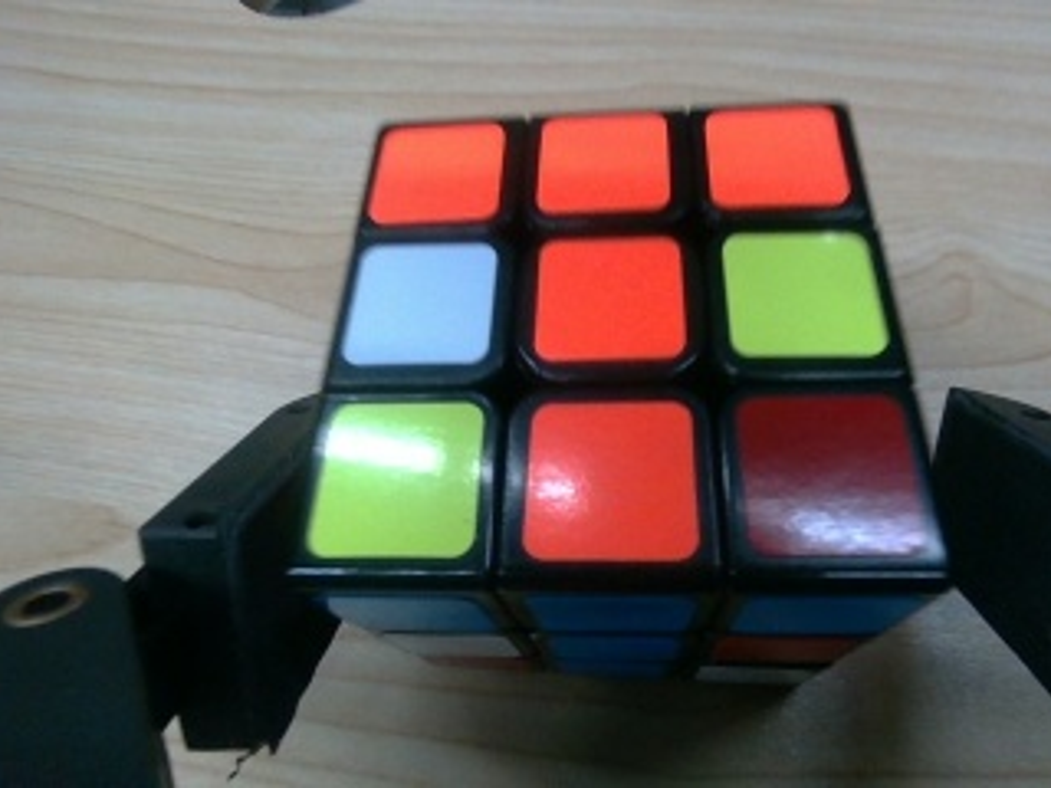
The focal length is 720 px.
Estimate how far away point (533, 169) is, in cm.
7.0
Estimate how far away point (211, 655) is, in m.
0.06
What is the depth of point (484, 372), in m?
0.06
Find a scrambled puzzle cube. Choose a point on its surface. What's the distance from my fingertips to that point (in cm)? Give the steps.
Where the fingertips would meet: at (636, 435), depth ~ 11.2 cm
Scrambled puzzle cube: at (625, 346), depth ~ 6.0 cm
Ahead = object depth - fingertip depth = 6.0 - 11.2 = -5.2 cm
Right of the fingertips ~ -0.5 cm
Down from the fingertips ~ -1.0 cm
Straight-line distance = sqrt(ahead**2 + right**2 + down**2) = sqrt((-5.2)**2 + (-0.5)**2 + (-1.0)**2) = 5.3 cm
